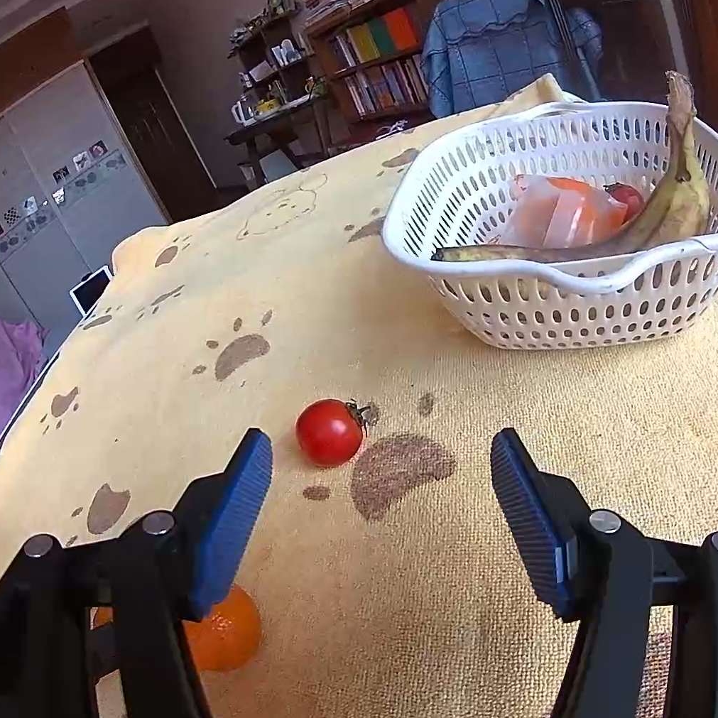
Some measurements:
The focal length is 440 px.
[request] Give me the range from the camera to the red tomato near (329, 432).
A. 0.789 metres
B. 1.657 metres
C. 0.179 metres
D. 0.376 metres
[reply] C
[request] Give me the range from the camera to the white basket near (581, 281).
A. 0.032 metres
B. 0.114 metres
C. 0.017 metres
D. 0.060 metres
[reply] B
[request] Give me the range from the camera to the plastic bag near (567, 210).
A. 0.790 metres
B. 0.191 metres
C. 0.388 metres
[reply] B
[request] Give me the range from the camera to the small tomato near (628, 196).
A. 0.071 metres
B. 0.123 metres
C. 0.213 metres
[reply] C
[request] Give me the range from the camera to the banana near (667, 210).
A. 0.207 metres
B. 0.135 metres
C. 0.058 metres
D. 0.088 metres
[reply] B
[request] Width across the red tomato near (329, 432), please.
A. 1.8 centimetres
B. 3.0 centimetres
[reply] B
